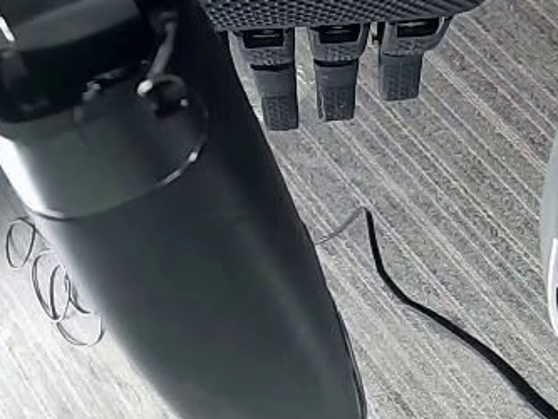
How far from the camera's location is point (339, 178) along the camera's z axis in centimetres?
67.2

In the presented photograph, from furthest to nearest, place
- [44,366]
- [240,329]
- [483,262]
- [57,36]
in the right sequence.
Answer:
[44,366]
[483,262]
[240,329]
[57,36]

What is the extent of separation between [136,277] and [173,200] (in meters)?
0.014

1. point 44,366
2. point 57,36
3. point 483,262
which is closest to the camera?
point 57,36

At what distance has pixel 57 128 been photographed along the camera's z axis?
0.062m

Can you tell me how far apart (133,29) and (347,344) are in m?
0.069

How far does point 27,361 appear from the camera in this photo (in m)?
1.221

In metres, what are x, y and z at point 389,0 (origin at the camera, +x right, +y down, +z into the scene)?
(0.019, -0.037, 0.086)

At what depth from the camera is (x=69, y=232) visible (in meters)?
0.071

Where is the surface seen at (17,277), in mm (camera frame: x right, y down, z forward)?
(-597, 153, 1163)

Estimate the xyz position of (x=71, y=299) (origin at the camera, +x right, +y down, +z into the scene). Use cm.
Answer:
(-43.5, 18.5, 106.9)

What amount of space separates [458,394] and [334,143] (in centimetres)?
35.4

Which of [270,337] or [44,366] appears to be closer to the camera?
[270,337]

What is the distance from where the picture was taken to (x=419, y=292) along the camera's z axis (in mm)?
661

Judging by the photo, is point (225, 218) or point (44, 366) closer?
point (225, 218)

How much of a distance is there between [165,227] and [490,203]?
573 mm

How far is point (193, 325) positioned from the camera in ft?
0.267

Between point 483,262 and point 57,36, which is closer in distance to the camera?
point 57,36

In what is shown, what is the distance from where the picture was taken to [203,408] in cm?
9.3

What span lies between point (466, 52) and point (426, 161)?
0.134 m

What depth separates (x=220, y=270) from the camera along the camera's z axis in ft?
0.251

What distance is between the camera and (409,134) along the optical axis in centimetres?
61.0

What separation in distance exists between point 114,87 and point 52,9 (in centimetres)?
1.2
